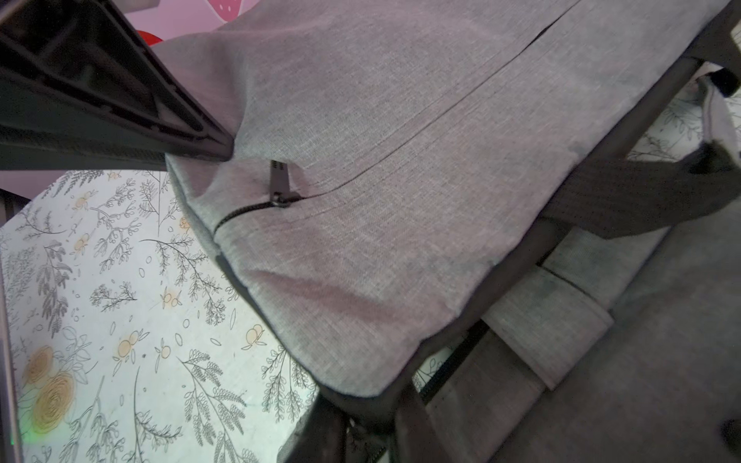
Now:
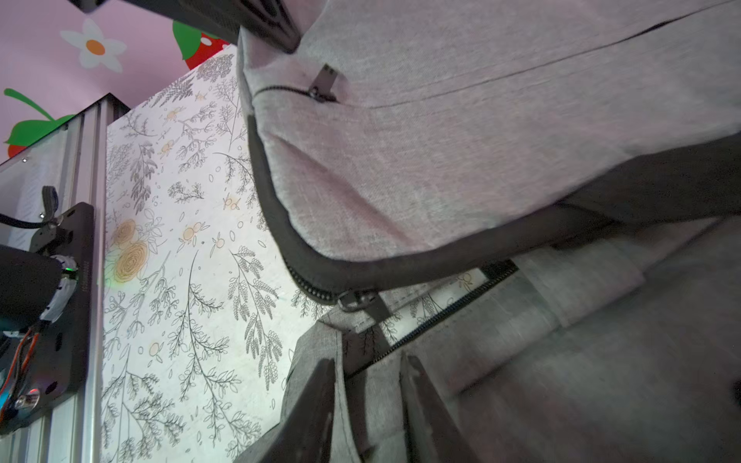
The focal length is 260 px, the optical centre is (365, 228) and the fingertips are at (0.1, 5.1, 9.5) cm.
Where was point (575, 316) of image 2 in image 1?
[558, 375]
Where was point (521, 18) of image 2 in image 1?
[434, 55]
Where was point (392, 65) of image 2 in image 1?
[337, 137]
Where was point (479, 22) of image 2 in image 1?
[400, 70]
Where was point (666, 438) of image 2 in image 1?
out of view
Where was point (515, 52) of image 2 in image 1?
[441, 88]
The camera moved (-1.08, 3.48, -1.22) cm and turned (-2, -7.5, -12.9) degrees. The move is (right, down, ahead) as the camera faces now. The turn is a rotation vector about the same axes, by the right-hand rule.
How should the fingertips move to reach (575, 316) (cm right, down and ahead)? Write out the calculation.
Match in image 1: (558, 375)
Lens distortion: small
Corrected for the turn = (558, 375) rotated by (2, 7.5, 12.9) degrees = (569, 424)
Shift in y = 424 − 316 = 108 px
Pixels from centre = 424 − 228 = 196 px
Depth = (focal length × move down − pixels from centre × move ahead) ÷ shift = (260 × 3.48 − 196 × (-1.22)) ÷ 108 = (904.8 − (-239.12)) ÷ 108 = 1143.92 ÷ 108 = 10.6 cm
Right of the camera ≈ 8.6 cm
Down from the camera ≈ 3.4 cm
From the fingertips = (right, down, depth) − fingertips = (8.6, 3.4, 10.6) − (0.1, 5.1, 9.5) = (8.5, -1.7, 1.1) cm
Between the fingers? no
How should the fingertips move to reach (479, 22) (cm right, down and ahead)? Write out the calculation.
Match in image 1: (400, 70)
Lens distortion: small
Corrected for the turn = (400, 70) rotated by (2, 7.5, 12.9) degrees = (474, 68)
Shift in y = 68 − 22 = 46 px
Pixels from centre = 68 − 228 = -160 px
Depth = (focal length × move down − pixels from centre × move ahead) ÷ shift = (260 × 3.48 − (-160) × (-1.22)) ÷ 46 = (904.8 − 195.2) ÷ 46 = 709.6 ÷ 46 = 15.4 cm
Right of the camera ≈ 6.8 cm
Down from the camera ≈ -11.4 cm
From the fingertips = (right, down, depth) − fingertips = (6.8, -11.4, 15.4) − (0.1, 5.1, 9.5) = (6.7, -16.5, 5.9) cm
Between the fingers? no
